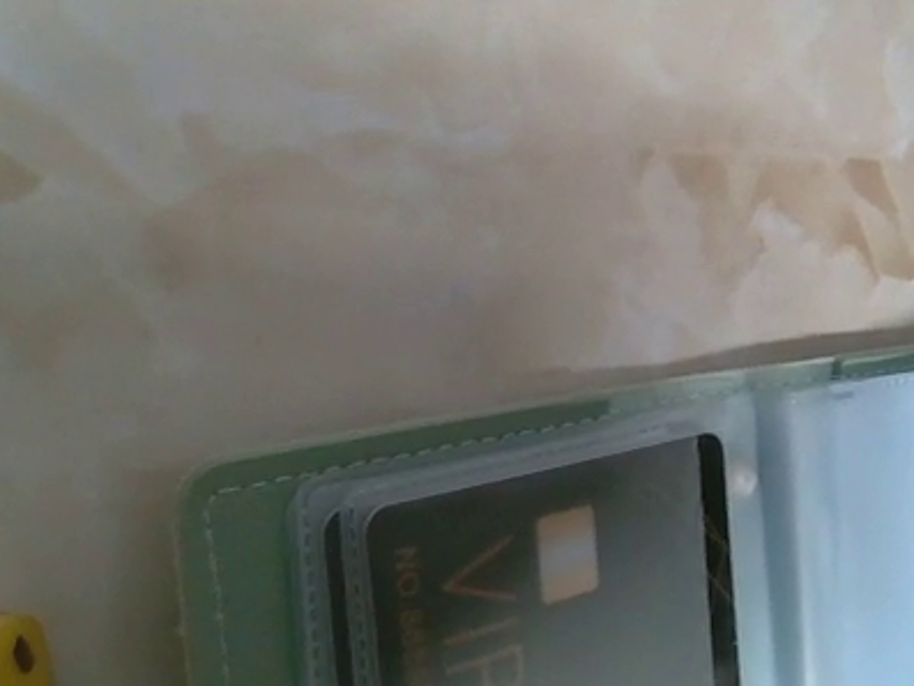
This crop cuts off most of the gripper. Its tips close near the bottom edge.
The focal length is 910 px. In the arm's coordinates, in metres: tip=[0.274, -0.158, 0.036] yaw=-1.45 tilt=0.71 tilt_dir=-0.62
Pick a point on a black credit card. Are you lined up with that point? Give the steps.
Black credit card: at (551, 611)
Going straight down, the gripper lands at: (434, 619)
Error right in the picture ~ 0.017 m
Error up in the picture ~ -0.001 m
Picture right, in the arm's axes = (cos(yaw), sin(yaw)) = (cos(-1.45), sin(-1.45)) = (0.121, -0.993)
Picture up, in the arm's axes = (-sin(yaw), cos(yaw)) = (0.993, 0.121)
Move = error right * picture right + error up * picture up = 0.017 * (0.121, -0.993) + (-0.001) * (0.993, 0.121) = (0.001, -0.017) m
Target = tip + move = (0.274, -0.158) + (0.001, -0.017) = (0.275, -0.175) m
Distance to move = sqrt(0.001**2 + (-0.017)**2) = 0.017 m
Lined up (within 0.02 m)? 0.017 < 0.02, so yes
